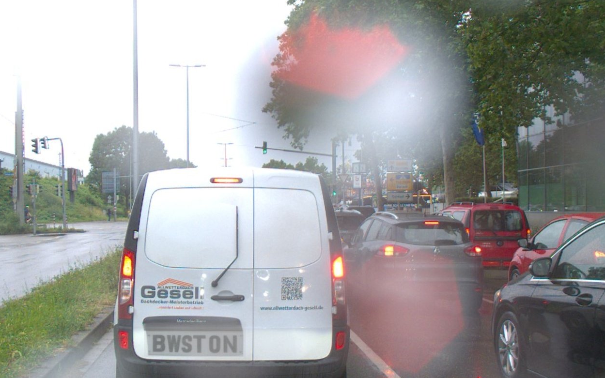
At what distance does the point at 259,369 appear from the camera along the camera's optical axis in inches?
211

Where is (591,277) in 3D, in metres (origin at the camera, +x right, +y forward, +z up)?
(2.12, 5.93, -0.63)

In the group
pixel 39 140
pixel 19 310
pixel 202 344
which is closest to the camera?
pixel 202 344

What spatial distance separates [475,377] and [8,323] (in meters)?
6.69

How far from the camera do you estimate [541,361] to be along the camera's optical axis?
663cm

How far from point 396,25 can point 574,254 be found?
38.0 feet

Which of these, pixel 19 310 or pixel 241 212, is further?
pixel 19 310

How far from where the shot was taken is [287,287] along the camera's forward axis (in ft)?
18.0

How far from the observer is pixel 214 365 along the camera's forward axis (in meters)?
5.35

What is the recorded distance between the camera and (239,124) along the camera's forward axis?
547 centimetres

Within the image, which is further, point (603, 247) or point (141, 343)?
point (603, 247)

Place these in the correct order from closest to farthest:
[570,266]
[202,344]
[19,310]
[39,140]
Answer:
[202,344] → [570,266] → [19,310] → [39,140]

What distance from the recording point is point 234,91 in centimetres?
544

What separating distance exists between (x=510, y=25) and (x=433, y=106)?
7782mm

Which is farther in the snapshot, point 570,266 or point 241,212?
point 570,266

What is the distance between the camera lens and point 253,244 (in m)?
5.46

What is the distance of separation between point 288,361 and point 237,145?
4.83ft

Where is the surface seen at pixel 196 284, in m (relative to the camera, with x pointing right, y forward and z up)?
(-0.74, 5.43, -0.64)

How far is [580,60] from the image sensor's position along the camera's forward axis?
60.7 ft

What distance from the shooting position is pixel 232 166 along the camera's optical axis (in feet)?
18.3

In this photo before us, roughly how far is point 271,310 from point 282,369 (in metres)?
0.39

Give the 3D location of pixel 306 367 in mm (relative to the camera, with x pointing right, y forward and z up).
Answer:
(28, 5433, -1184)

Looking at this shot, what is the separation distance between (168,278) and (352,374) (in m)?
1.43
